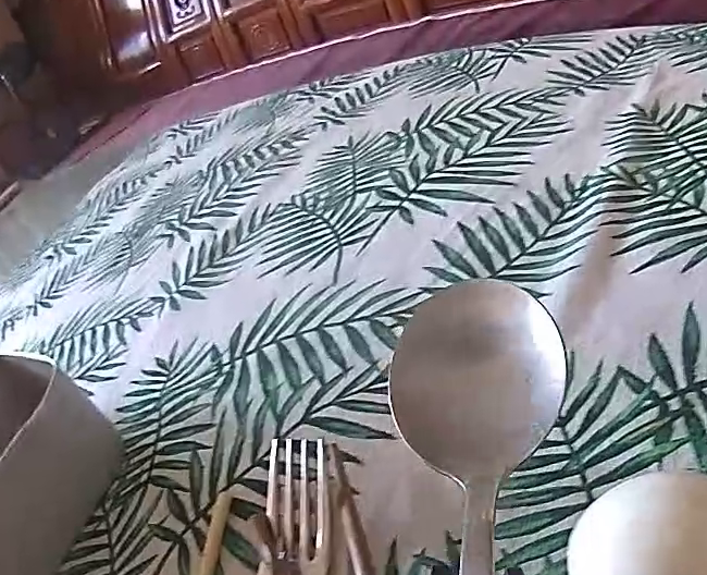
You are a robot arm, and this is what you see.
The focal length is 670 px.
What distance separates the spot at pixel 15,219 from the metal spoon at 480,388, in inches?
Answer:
approx. 36.7 inches
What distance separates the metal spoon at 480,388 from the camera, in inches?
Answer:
approx. 5.9 inches
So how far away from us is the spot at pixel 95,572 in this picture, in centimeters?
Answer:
approx. 25.2 centimeters
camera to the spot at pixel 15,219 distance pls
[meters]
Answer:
approx. 0.904 meters
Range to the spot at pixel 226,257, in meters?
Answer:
approx. 0.419 meters
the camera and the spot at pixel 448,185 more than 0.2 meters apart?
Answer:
yes
